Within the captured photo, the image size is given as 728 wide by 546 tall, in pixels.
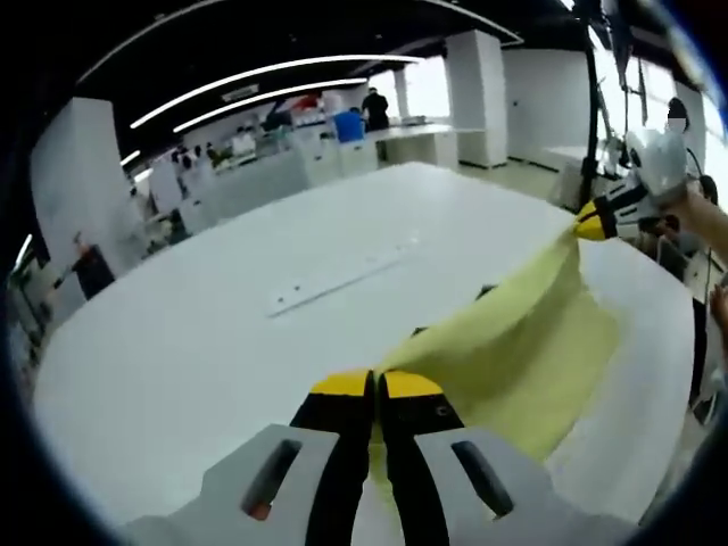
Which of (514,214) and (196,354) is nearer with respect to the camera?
(196,354)

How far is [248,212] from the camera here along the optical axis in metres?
0.779

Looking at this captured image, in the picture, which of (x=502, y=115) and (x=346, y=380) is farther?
(x=502, y=115)

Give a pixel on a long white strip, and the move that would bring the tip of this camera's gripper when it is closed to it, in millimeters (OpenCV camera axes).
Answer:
[341,279], offset (-50, -33, 267)

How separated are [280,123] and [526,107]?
5.304 metres

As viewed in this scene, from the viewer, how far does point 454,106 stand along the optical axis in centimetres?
333.0

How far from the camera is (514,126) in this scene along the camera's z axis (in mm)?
3392

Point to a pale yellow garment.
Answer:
(523, 341)

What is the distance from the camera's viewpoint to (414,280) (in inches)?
14.42

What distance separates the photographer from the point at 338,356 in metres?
0.274

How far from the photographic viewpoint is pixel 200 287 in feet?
1.426

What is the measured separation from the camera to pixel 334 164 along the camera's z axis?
2.062 metres

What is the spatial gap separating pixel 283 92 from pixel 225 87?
1607mm

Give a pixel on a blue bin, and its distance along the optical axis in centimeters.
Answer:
[348,125], 213.5 centimeters

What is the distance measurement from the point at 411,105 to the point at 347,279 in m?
5.812

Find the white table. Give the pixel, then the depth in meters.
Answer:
(228, 330), 0.326 meters

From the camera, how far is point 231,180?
34.30 inches

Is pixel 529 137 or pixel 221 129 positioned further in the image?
pixel 221 129

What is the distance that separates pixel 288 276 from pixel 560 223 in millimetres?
615

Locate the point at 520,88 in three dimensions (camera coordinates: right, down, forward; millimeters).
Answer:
(2643, -3249, 2812)

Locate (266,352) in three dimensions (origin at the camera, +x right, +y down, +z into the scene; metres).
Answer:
(-0.144, 0.113, 0.288)
